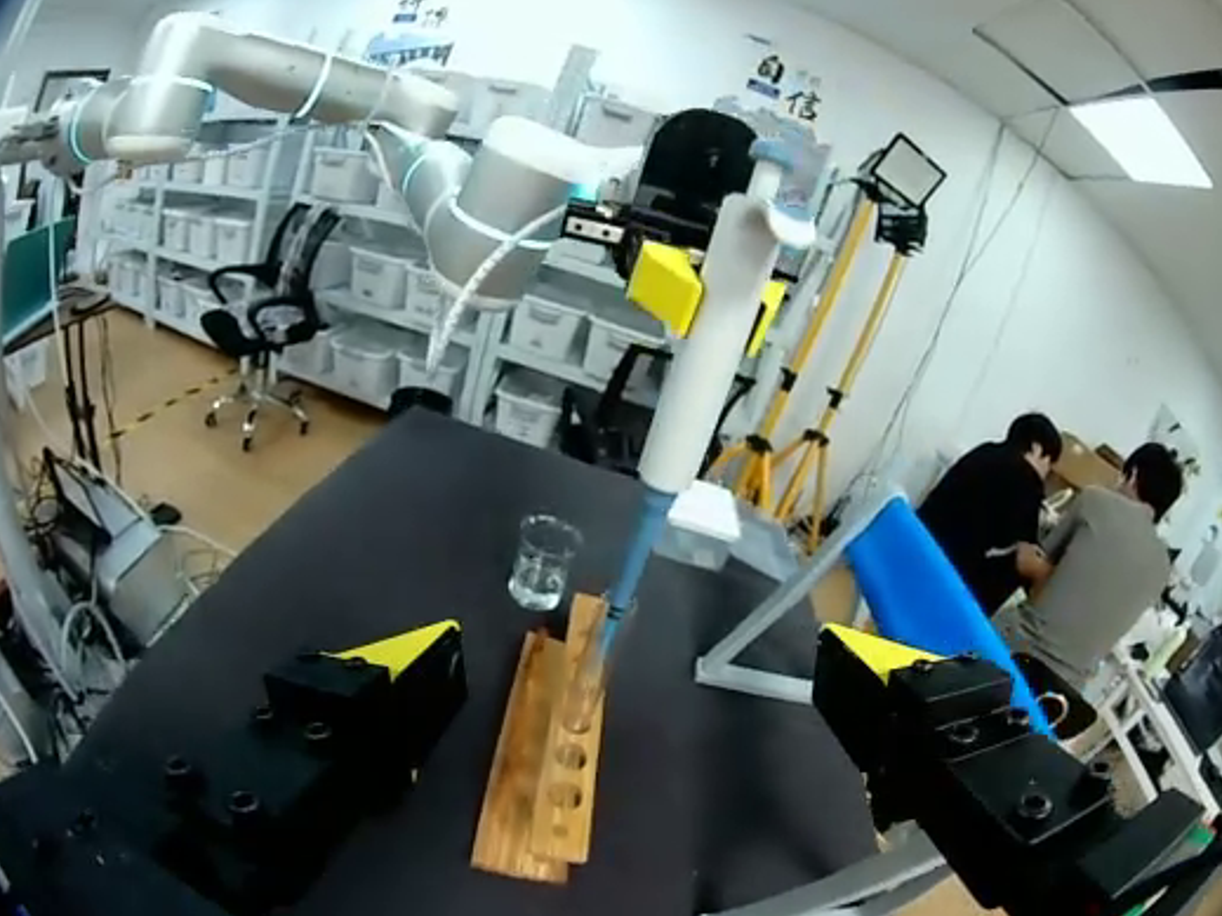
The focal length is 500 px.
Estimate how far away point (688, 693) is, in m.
0.468
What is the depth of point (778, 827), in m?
0.341
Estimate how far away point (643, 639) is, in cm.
51.9
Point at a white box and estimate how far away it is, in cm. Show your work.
Pixel: (547, 323)
Opposite edges: (534, 351), (557, 294)
Size in pixels = √((557 − 534)² + (351 − 294)²) = 61 px
Actual size ≈ 24.3 cm
Distance = focal length × actual size ÷ size in pixels = 500 × 24.3 ÷ 61 = 199.2 cm
